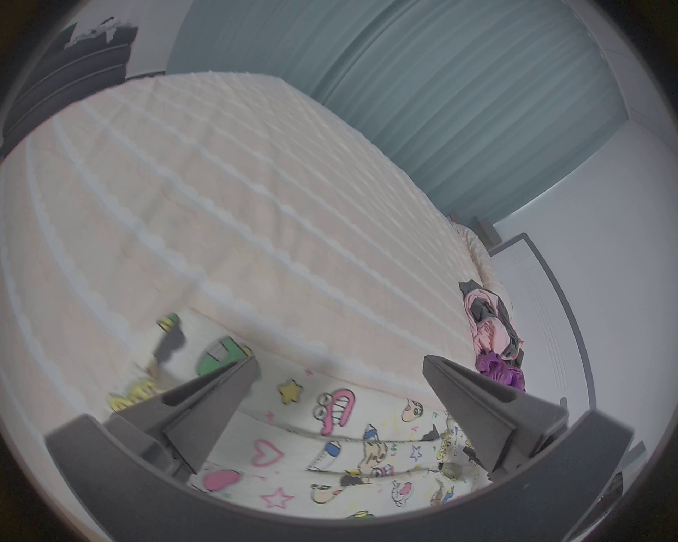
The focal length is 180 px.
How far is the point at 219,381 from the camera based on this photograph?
0.061m

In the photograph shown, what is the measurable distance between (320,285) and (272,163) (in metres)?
0.237

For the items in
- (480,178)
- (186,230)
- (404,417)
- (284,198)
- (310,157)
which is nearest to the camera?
(186,230)

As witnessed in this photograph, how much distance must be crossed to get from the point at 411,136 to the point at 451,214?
0.796m

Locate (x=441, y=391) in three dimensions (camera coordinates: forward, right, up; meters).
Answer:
(0.070, 0.050, -0.057)

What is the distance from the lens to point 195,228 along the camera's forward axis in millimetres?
162

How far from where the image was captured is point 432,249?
1.899 ft

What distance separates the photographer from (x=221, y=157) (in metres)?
0.225

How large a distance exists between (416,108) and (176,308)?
147.0 cm

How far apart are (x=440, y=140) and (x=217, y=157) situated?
1.383 metres

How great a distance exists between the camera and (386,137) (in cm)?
106.5

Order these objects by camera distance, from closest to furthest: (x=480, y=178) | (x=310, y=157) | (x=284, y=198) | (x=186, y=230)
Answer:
1. (x=186, y=230)
2. (x=284, y=198)
3. (x=310, y=157)
4. (x=480, y=178)

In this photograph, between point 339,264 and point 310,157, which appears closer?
point 339,264

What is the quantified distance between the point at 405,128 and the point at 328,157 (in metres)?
0.987

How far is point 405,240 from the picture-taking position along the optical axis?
461 mm

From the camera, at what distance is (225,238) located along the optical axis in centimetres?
17.9

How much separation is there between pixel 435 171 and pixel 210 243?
1491 mm

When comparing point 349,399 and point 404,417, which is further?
point 404,417

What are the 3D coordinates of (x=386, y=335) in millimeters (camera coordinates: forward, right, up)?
(257, 73, -95)

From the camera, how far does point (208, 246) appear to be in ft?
0.537

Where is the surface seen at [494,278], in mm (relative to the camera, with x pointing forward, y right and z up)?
(821, 872, -43)

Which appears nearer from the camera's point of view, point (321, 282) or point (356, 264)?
point (321, 282)

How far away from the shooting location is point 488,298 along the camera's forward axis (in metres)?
0.529
